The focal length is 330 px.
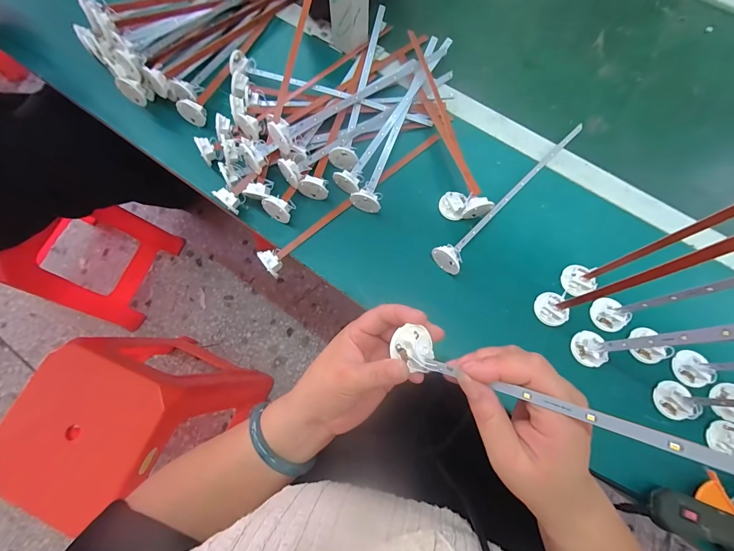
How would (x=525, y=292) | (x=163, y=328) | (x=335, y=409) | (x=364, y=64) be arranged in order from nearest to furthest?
(x=335, y=409) → (x=525, y=292) → (x=364, y=64) → (x=163, y=328)

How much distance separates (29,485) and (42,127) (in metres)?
0.66

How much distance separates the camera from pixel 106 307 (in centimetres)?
97.0

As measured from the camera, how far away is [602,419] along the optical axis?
0.583ft

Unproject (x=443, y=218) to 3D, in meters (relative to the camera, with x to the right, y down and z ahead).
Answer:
(0.098, -0.074, 0.430)

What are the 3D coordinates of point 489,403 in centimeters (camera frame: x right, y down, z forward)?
(8.0, 8.4, 21.8)

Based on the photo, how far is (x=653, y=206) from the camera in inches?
16.66

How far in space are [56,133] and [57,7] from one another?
0.22 m

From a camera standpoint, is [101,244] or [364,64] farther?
[101,244]

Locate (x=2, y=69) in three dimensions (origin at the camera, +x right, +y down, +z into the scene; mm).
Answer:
(-1397, -789, 1278)

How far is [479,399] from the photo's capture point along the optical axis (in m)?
0.22

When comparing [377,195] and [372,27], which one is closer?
[377,195]

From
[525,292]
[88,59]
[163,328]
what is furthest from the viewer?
[163,328]

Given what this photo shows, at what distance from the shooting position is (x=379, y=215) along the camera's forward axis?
43.2 centimetres

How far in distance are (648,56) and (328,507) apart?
71.5 cm

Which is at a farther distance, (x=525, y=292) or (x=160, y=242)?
(x=160, y=242)

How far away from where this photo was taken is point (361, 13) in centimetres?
45.2

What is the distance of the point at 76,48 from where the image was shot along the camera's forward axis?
55.7 centimetres

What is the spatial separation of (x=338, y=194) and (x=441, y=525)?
359mm

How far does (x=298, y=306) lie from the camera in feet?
3.72

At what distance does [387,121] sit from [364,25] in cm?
15.9

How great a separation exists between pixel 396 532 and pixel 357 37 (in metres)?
0.58

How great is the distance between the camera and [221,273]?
115.0 centimetres
